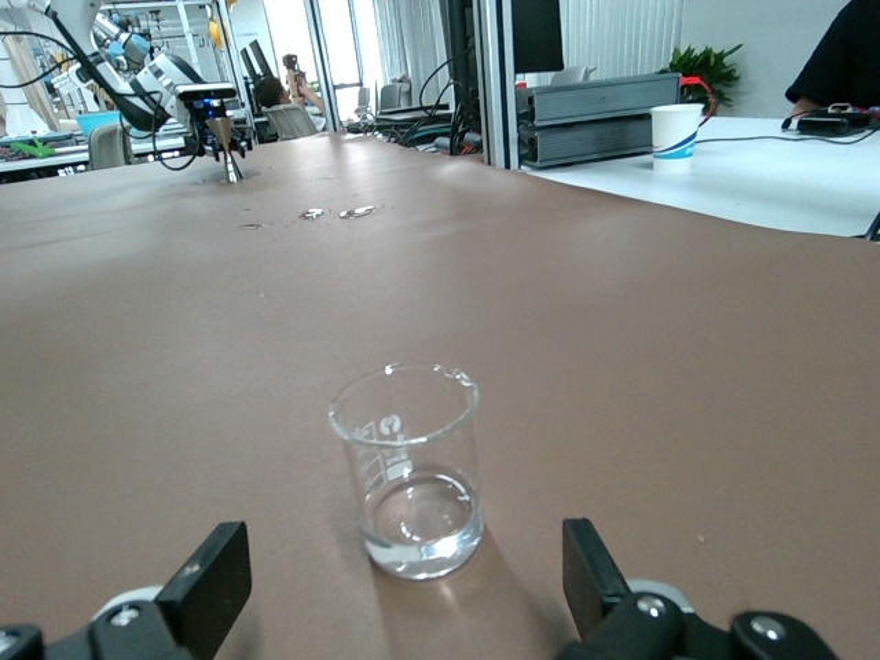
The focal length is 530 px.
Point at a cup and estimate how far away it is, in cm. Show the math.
Location: (404, 418)
Opposite edges: (401, 364), (410, 577)
Size in the image = sqrt((410 - 401)^2 + (577 - 364)^2) = 213 px
True size: about 7.8 cm
Depth = focal length * true size / size in the image = 530 * 7.8 / 213 = 19.4 cm
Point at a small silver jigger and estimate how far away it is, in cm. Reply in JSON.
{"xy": [222, 124], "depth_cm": 100.8}
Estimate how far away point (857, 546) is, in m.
0.171
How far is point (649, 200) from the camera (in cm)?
63.3
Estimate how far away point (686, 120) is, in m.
0.721
